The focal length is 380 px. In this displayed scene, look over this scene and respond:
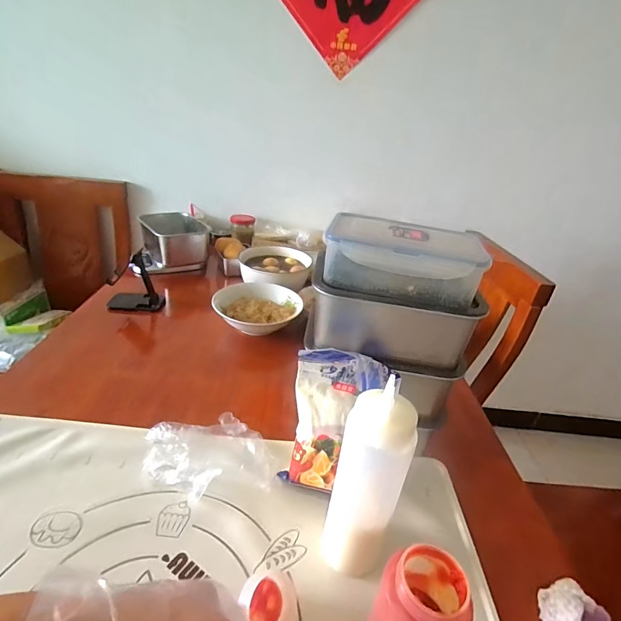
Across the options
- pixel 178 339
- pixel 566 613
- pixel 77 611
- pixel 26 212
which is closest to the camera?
pixel 77 611

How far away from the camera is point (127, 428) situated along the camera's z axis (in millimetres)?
570

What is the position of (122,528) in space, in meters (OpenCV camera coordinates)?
(-0.221, 0.255, 0.444)

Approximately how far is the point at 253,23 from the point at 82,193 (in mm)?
1034

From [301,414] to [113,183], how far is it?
125.3cm

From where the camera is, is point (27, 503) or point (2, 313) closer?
point (27, 503)

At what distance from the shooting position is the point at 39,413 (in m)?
0.580

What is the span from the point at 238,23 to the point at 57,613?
198.9 centimetres

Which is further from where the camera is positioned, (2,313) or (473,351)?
(2,313)

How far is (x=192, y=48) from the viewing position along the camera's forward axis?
1535mm

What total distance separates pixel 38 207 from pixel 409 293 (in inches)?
57.04

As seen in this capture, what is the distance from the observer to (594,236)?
1.783m

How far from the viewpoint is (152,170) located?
142.5 cm

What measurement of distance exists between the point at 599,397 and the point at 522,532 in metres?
1.703

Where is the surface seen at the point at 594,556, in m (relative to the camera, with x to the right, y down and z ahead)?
(0.759, 0.656, 1.012)

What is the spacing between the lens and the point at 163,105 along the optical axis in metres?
1.396

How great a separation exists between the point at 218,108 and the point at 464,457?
150.6cm

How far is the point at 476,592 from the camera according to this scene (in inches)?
16.37

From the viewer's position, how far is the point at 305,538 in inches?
17.76

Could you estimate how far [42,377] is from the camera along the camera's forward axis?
0.646 m

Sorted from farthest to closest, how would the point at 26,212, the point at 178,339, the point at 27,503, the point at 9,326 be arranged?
the point at 26,212
the point at 9,326
the point at 178,339
the point at 27,503

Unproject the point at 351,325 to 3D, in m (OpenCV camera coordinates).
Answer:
(0.054, 0.020, 0.496)

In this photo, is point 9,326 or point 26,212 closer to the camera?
point 9,326
